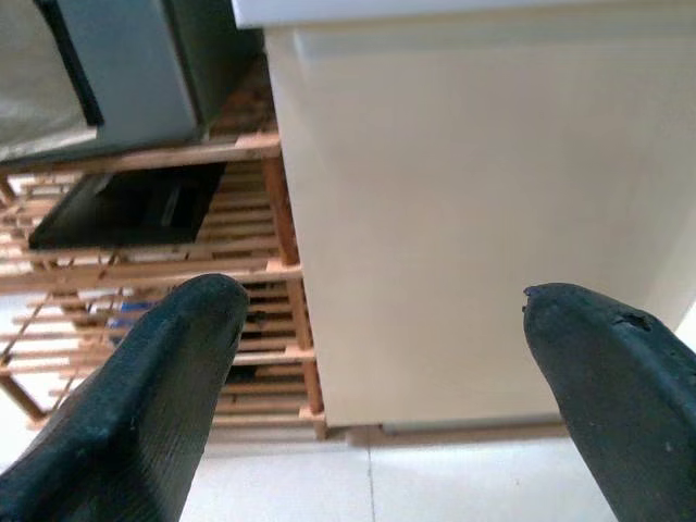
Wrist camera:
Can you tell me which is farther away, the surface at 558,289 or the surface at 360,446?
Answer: the surface at 360,446
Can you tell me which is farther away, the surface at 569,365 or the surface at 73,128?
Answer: the surface at 73,128
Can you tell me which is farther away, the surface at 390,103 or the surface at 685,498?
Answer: the surface at 390,103
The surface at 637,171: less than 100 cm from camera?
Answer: yes
